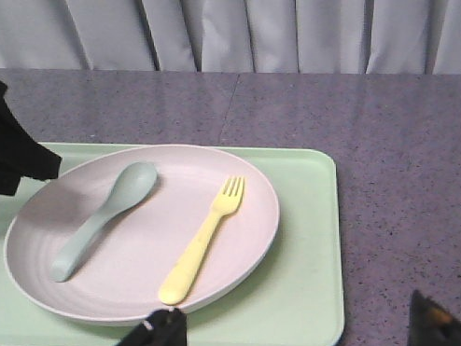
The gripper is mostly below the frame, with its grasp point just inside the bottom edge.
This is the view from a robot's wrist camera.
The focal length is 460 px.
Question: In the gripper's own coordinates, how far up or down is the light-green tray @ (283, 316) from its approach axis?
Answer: Down 4.9 inches

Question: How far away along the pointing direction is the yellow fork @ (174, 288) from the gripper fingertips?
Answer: Around 8.6 inches

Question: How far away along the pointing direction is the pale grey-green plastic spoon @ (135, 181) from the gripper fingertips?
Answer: Around 13.8 inches

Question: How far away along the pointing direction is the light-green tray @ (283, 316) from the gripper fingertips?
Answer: Around 7.9 inches

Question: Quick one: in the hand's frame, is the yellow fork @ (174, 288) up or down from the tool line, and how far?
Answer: Down 4.4 inches

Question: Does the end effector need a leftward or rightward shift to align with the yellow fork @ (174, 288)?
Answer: Left

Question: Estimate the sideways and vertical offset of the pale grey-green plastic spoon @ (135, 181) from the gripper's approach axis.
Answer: Left 6.2 inches, down 2.5 inches

